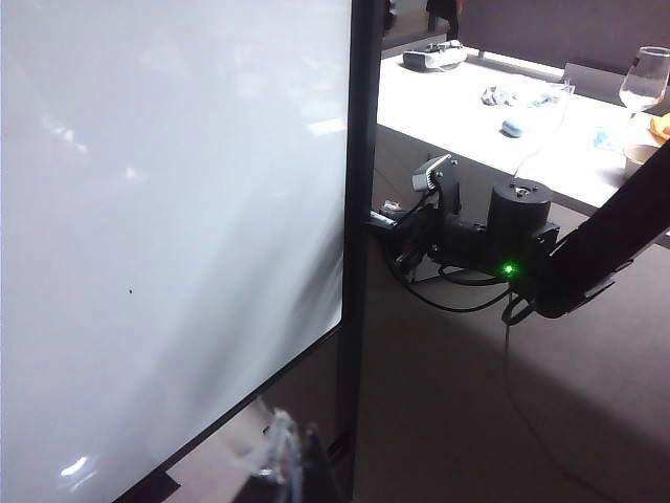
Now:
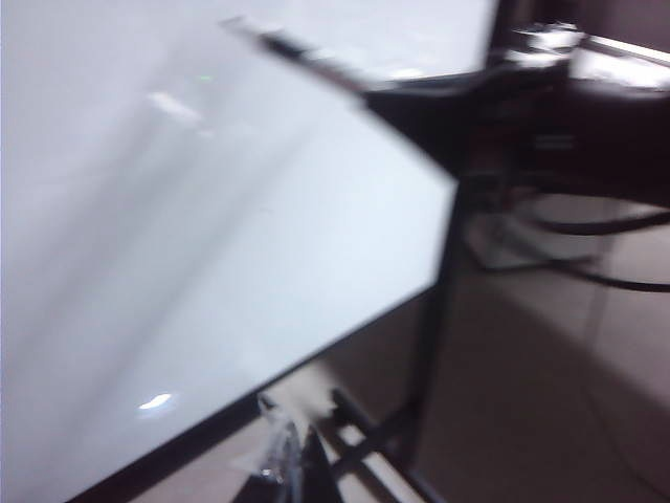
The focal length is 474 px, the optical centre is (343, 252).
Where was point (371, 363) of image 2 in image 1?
[305, 393]
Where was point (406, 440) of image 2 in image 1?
[342, 474]
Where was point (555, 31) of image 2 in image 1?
[447, 51]
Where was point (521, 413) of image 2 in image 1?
[454, 423]
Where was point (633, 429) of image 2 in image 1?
[558, 423]
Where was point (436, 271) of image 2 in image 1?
[343, 311]
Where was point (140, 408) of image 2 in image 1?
out of view
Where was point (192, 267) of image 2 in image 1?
[52, 368]
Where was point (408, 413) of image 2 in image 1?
[339, 449]
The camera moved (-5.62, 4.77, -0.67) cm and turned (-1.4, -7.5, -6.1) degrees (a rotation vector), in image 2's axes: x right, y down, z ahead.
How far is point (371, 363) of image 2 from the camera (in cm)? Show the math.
Same point in image 1: (305, 393)
Lens distortion: small
With the camera's turn undone = (305, 393) rotated by (1.4, 7.5, 6.1) degrees = (353, 378)
Shift in x = 353 - 371 = -18 px
Pixels from centre = 353 - 343 = 10 px
Depth = (focal length * move right - pixels from centre * move ahead) / shift = (474 * (-5.62) - 10 * (-0.67)) / (-18) = (-2663.88 - (-6.7)) / (-18) = -2657.18 / (-18) = 147.6 cm
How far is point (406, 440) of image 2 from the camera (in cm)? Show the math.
Same point in image 1: (342, 474)
Lens distortion: small
With the camera's turn undone = (342, 474) rotated by (1.4, 7.5, 6.1) degrees = (381, 463)
Shift in x = 381 - 406 = -25 px
Pixels from centre = 381 - 343 = 38 px
Depth = (focal length * move right - pixels from centre * move ahead) / shift = (474 * (-5.62) - 38 * (-0.67)) / (-25) = (-2663.88 - (-25.46)) / (-25) = -2638.42 / (-25) = 105.5 cm
